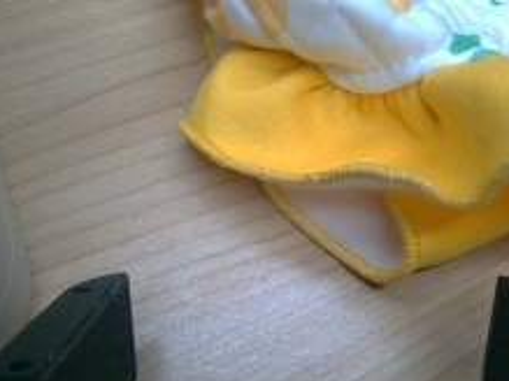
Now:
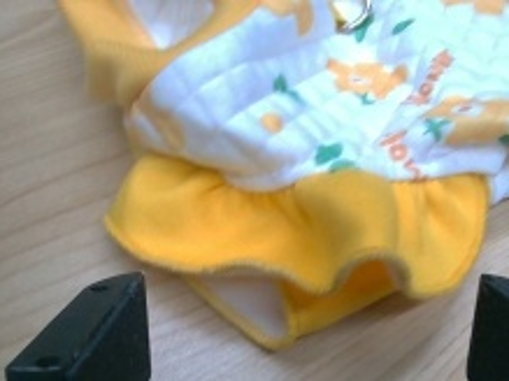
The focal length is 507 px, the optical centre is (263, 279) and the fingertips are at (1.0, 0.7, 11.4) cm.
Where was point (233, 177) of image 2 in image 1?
[340, 75]
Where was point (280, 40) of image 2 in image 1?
out of view
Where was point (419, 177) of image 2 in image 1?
out of view
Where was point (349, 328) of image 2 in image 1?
[476, 264]
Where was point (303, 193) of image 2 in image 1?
[437, 86]
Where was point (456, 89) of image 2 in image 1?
out of view
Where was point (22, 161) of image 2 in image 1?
[84, 65]
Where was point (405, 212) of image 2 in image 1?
out of view
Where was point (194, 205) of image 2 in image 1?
[290, 106]
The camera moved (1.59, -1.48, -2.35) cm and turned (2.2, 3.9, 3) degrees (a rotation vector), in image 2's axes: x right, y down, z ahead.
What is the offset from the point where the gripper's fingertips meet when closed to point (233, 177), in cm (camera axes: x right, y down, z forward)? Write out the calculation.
In image 1: (340, 75)
Lens distortion: small
Without the rotation = (340, 75) rotated by (-2.2, -3.9, -3) degrees = (294, 96)
Shift in y = 96 - 177 = -81 px
Pixels from centre = 96 - 279 = -183 px
Depth = (focal length * move down - pixels from centre * move ahead) / shift = (507 * (-1.48) - (-183) * (-2.35)) / (-81) = (-750.36 - 430.05) / (-81) = -1180.41 / (-81) = 14.6 cm
Right of the camera = (x - centre x) * depth / focal length = (233 - 263) * 14.6 / 507 = -0.9 cm
Down from the camera = (y - centre y) * depth / focal length = (177 - 279) * 14.6 / 507 = -2.9 cm
From the fingertips = (right, down, depth) - fingertips = (-0.9, -2.9, 14.6) - (1.0, 0.7, 11.4) = (-1.9, -3.6, 3.2) cm
Would the fingertips close on that exact spot? no
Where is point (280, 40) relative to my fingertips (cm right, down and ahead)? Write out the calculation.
In image 1: out of view, so can't triangulate
Depth: about 15.3 cm
Right of the camera = (x - centre x) * depth / focal length = (280 - 263) * 15.3 / 507 = 0.5 cm
Down from the camera = (y - centre y) * depth / focal length = (40 - 279) * 15.3 / 507 = -7.2 cm
From the fingertips = (right, down, depth) - fingertips = (0.5, -7.2, 15.3) - (1.0, 0.7, 11.4) = (-0.5, -7.9, 3.9) cm
Would the fingertips close on that exact spot? no
